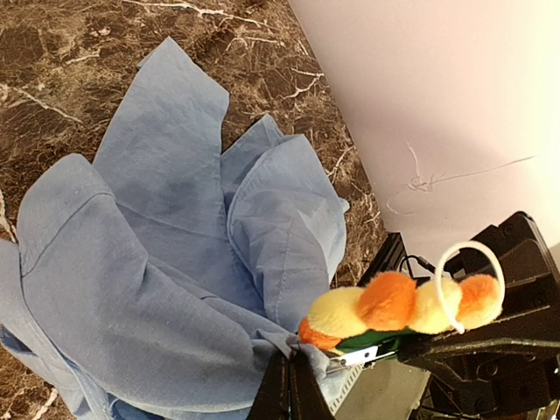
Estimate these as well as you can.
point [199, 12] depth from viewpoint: 388 mm
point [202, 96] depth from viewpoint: 363 mm
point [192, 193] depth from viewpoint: 340 mm
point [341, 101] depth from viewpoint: 690 mm
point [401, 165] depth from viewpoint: 671 mm
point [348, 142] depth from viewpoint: 633 mm
